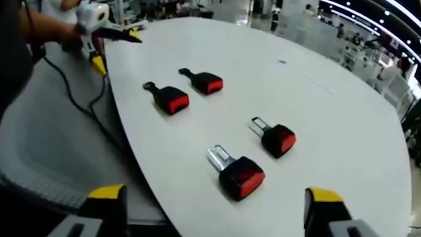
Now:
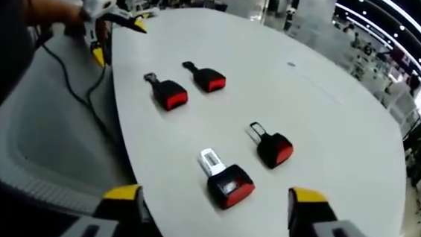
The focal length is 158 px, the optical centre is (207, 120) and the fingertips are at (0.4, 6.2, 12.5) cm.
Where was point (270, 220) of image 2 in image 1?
[284, 206]
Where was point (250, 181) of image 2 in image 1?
[260, 170]
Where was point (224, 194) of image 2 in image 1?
[237, 185]
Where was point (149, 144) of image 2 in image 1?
[156, 147]
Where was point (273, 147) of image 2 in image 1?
[276, 138]
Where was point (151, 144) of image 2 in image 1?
[158, 146]
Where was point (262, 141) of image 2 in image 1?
[265, 133]
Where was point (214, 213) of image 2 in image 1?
[229, 205]
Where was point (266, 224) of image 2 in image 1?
[281, 211]
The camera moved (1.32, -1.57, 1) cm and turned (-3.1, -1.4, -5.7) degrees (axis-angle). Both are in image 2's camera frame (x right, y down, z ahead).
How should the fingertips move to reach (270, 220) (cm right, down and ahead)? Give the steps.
Match in image 1: (284, 206)
Lens distortion: too large to triangulate
Depth ≈ 17.1 cm
Right of the camera ≈ 8.4 cm
Down from the camera ≈ 13.5 cm
From the fingertips = (right, down, depth) − fingertips = (8.4, 13.5, 17.1) − (0.4, 6.2, 12.5) = (8.0, 7.3, 4.6) cm
Would the fingertips close on that exact spot? no
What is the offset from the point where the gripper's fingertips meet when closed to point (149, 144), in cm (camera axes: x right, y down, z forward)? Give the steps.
Match in image 1: (156, 147)
Lens distortion: small
Corrected for the turn = (156, 147) rotated by (3.1, 1.4, 5.7) degrees = (159, 133)
Disparity in y = 133 − 144 = -11 px
Pixels from centre = 133 − 120 = 13 px
Depth = (focal length × move down − pixels from centre × move ahead) ÷ disparity = (158 × (-1.57) − 13 × 1) ÷ (-11) = (-248.06 − 13) ÷ (-11) = -261.06 ÷ (-11) = 23.7 cm
Right of the camera ≈ -9.3 cm
Down from the camera ≈ 3.8 cm
From the fingertips = (right, down, depth) − fingertips = (-9.3, 3.8, 23.7) − (0.4, 6.2, 12.5) = (-9.7, -2.4, 11.2) cm
Would the fingertips close on that exact spot? no
